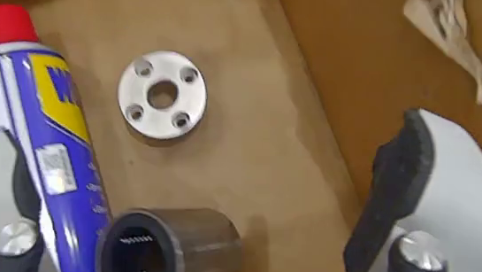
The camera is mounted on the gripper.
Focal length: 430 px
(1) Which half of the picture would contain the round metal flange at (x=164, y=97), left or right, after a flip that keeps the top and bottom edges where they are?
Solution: Right
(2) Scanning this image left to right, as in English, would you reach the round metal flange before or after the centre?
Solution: Before
